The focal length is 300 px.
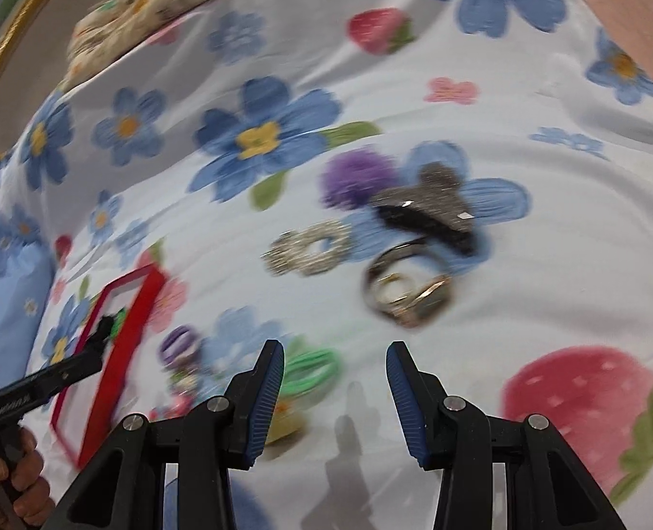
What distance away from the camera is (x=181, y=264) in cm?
35.7

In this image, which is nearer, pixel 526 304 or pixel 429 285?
pixel 526 304

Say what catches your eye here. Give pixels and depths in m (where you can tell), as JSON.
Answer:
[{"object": "watch", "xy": [405, 290], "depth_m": 0.199}, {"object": "patterned pillow", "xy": [148, 9]}]

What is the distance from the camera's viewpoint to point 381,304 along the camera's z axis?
0.202 metres

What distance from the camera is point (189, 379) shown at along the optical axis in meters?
0.232

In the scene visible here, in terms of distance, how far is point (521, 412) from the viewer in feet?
0.385

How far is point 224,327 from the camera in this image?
251 mm

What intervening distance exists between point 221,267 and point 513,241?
0.279 m

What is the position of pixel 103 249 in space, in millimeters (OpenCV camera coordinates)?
(-491, -37, 516)

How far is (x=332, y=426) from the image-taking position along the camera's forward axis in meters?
0.161

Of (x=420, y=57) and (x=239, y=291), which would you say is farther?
(x=420, y=57)

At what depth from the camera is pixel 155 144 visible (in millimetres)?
478

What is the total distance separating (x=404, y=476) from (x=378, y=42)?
0.548 m

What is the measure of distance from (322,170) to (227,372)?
24.3 centimetres

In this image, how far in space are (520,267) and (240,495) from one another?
9.15 inches

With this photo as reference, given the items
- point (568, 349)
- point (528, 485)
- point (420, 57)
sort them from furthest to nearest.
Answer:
point (420, 57) > point (568, 349) > point (528, 485)

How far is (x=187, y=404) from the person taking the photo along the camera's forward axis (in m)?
0.210

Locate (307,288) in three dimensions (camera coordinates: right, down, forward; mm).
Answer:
(-15, 19, 239)
